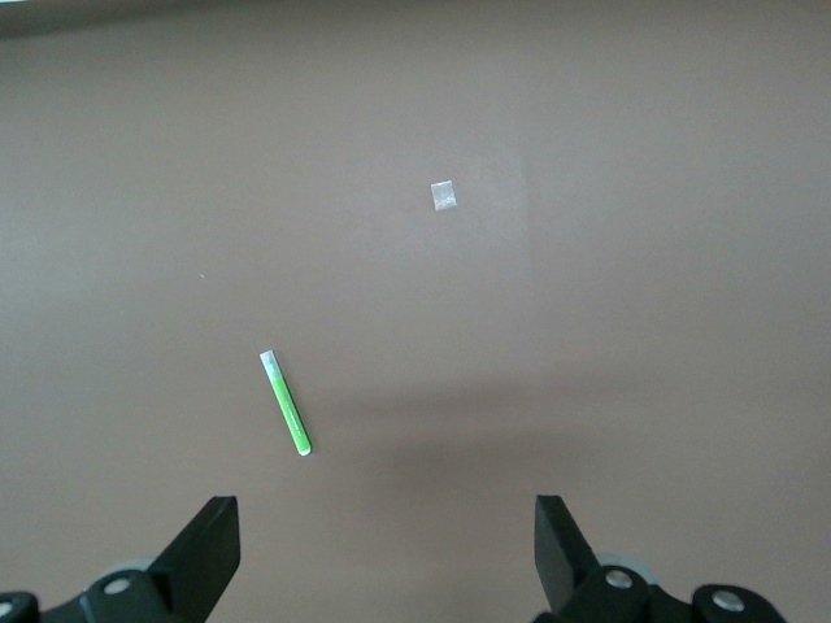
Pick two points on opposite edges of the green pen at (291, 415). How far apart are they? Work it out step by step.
True size ≈ 13.3 cm
Edge pixels: (265, 351), (307, 455)
Size in the image = √((307 − 265)² + (455 − 351)²) = 112 px
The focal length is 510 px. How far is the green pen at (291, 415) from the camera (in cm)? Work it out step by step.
Distance = focal length × true size / size in the image = 510 × 13.3 / 112 = 60.6 cm
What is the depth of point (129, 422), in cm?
62.5
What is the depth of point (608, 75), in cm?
53.0
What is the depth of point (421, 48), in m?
0.545
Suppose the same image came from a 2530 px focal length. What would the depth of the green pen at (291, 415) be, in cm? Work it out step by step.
Distance = focal length × true size / size in the image = 2530 × 13.3 / 112 = 300.4 cm
